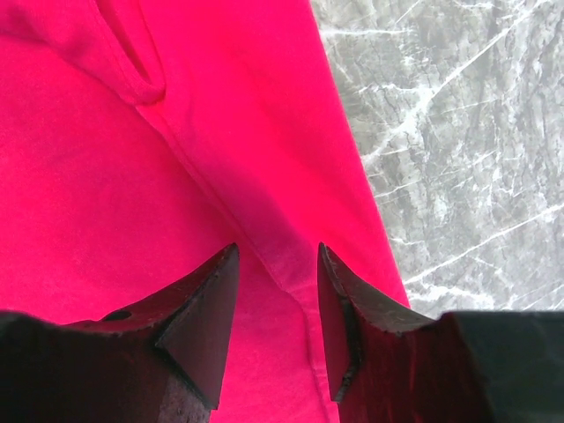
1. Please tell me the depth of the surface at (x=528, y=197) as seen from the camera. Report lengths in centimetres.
26.0 centimetres
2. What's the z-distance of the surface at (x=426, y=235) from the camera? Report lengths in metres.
0.230 metres
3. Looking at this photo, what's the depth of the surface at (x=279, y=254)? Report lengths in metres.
0.176 metres
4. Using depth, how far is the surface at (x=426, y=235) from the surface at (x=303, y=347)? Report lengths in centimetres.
10.9 centimetres
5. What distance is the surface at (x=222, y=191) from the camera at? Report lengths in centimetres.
15.1 centimetres
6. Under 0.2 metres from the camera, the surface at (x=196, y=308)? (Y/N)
Y
